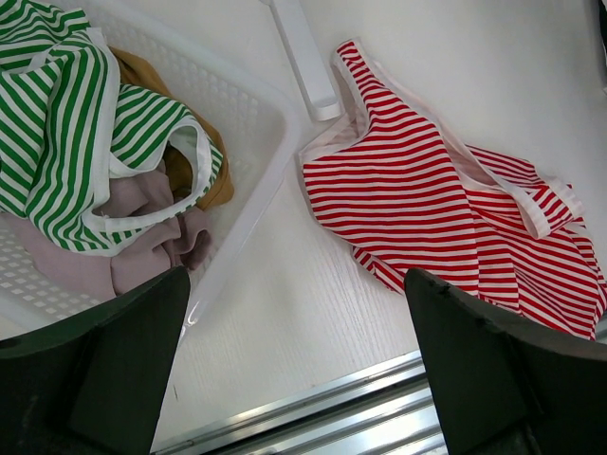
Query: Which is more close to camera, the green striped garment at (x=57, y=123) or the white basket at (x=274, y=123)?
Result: the green striped garment
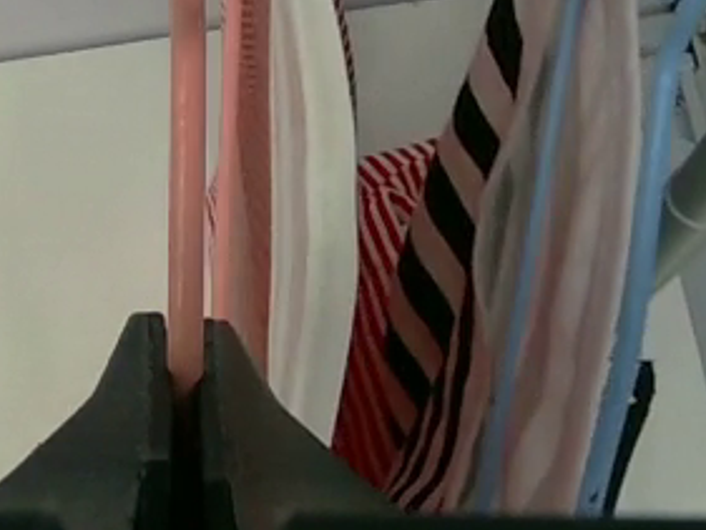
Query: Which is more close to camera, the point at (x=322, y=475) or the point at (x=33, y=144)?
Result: the point at (x=322, y=475)
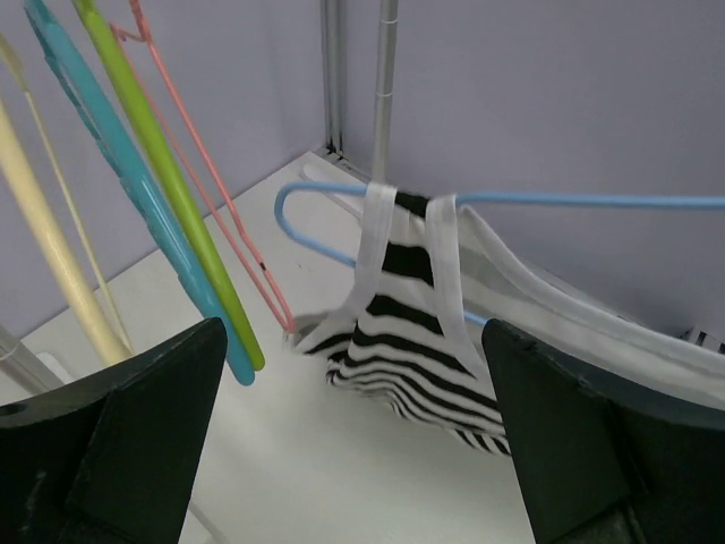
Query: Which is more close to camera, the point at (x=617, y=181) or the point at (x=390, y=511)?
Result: the point at (x=390, y=511)
